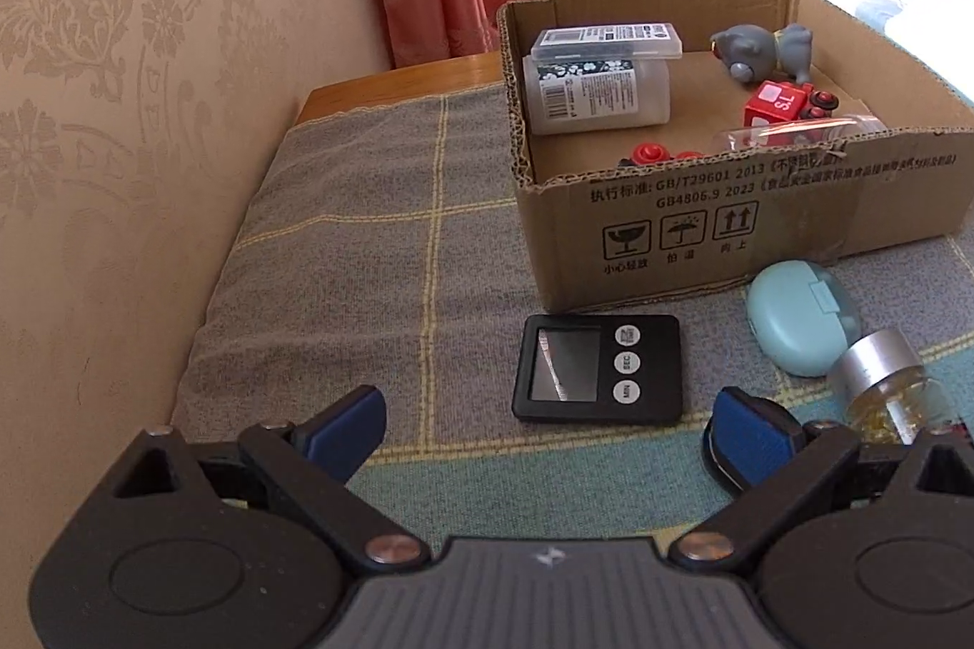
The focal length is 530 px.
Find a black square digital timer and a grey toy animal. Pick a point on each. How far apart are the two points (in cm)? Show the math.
Black square digital timer: pixel (599, 369), depth ≈ 21.9 cm
Grey toy animal: pixel (763, 51), depth ≈ 33.0 cm
Offset across the image ≈ 23.2 cm
Depth offset = 33.0 − 21.9 = 11.1 cm
Straight-line distance = √(offset across the image² + depth offset²) = √(23.2² + 11.1²) = 25.7 cm
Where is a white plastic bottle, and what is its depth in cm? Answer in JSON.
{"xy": [595, 98], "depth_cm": 29.4}
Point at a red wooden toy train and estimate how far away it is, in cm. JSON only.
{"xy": [781, 105], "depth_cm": 27.8}
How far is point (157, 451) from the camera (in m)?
0.072
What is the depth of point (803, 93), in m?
0.283
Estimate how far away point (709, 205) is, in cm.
20.9
